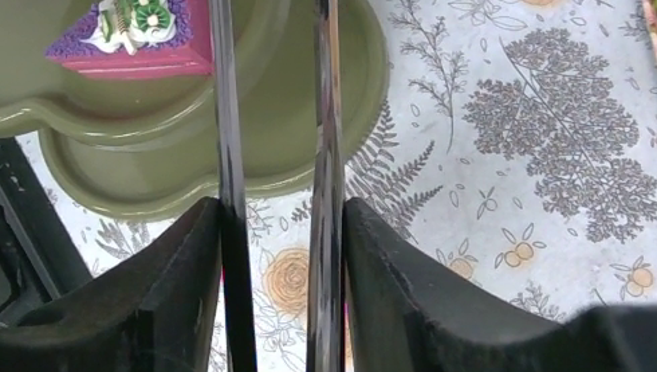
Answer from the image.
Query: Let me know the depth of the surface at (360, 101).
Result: 361 mm
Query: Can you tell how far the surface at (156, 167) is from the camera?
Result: 385 mm
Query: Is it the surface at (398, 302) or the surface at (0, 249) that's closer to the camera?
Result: The surface at (398, 302)
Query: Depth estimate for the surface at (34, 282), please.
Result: 398 mm
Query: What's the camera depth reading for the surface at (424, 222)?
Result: 356 mm
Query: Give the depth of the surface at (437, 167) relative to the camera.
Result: 359 mm
